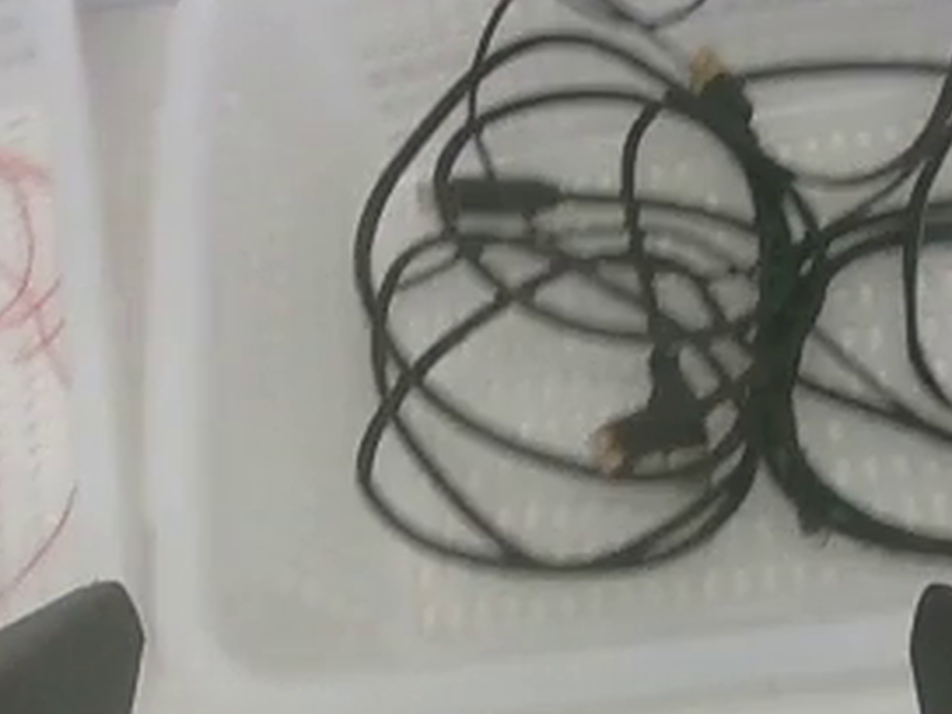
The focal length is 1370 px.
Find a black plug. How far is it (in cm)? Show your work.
Position in the image: (656, 435)
Edges: (626, 474), (689, 386)
Span in the image = √((689 − 626)² + (474 − 386)²) = 108 px
Physical span ≈ 3.6 cm
Depth = focal length × physical span / span in the image = 1370 × 3.6 / 108 = 45.7 cm
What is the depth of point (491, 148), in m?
0.505
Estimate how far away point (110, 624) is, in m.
0.146
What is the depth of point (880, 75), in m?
0.488
